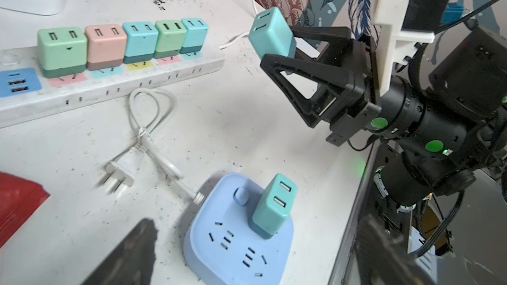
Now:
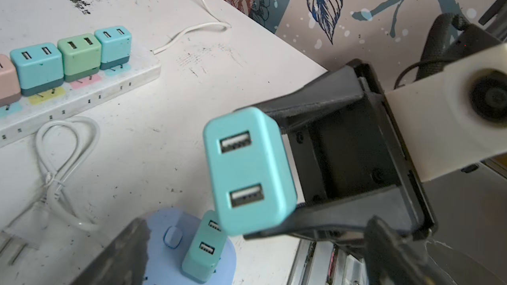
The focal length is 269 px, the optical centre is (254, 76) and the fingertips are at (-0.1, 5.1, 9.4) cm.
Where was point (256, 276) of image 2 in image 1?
[306, 251]
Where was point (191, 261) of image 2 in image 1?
[265, 210]
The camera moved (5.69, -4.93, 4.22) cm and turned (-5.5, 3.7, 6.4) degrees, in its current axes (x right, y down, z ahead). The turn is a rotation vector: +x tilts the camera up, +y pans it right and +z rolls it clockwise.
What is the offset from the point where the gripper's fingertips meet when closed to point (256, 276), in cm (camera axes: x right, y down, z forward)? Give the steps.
Same point in image 1: (306, 251)
Lens distortion: small
Without the rotation = (306, 251) rotated by (5.5, -3.7, -6.4) degrees = (302, 209)
Disparity in y = 209 − 276 = -67 px
Pixels from centre = 209 − 76 = 133 px
Depth = (focal length × move down − pixels from centre × move ahead) / disparity = (269 × (-4.93) − 133 × 4.22) / (-67) = (-1326.17 − 561.26) / (-67) = -1887.43 / (-67) = 28.2 cm
Right of the camera ≈ 0.1 cm
Down from the camera ≈ 19.6 cm
Offset = (right, down, depth) − fingertips = (0.1, 19.6, 28.2) − (-0.1, 5.1, 9.4) = (0.2, 14.5, 18.8) cm
Between the fingers? no
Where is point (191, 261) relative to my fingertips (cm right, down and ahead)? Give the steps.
Same point in image 1: (265, 210)
Lens distortion: small
Without the rotation = (265, 210) rotated by (5.5, -3.7, -6.4) degrees = (260, 178)
Disparity in y = 178 − 261 = -83 px
Pixels from centre = 178 − 76 = 102 px
Depth = (focal length × move down − pixels from centre × move ahead) / disparity = (269 × (-4.93) − 102 × 4.22) / (-83) = (-1326.17 − 430.44) / (-83) = -1756.61 / (-83) = 21.2 cm
Right of the camera ≈ -5.0 cm
Down from the camera ≈ 13.7 cm
Offset = (right, down, depth) − fingertips = (-5.0, 13.7, 21.2) − (-0.1, 5.1, 9.4) = (-4.9, 8.6, 11.8) cm
Between the fingers? no
